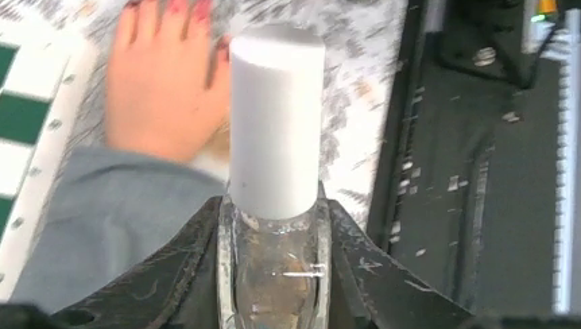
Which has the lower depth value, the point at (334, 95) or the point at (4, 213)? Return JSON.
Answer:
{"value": "point at (4, 213)"}
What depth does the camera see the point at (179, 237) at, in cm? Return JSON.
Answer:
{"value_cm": 11}
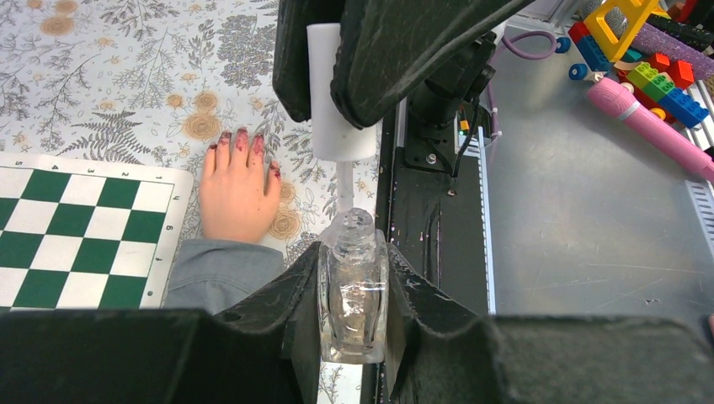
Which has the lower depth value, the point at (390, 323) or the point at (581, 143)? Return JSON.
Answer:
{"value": "point at (390, 323)"}
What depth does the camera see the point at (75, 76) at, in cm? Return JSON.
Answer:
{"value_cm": 47}
